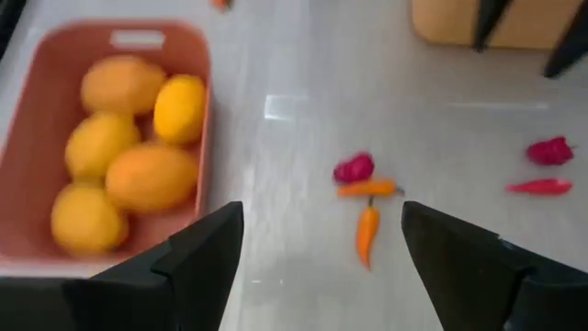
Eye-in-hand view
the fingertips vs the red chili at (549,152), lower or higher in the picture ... lower
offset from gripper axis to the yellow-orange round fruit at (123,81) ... left by 16.7 centimeters, then up by 3.9 centimeters
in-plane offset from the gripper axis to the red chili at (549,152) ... right by 22.7 centimeters, then down by 2.4 centimeters
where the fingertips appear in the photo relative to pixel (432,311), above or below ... above
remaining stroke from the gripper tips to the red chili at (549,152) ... 17.0 centimeters
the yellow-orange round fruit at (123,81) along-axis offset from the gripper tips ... 18.0 centimeters
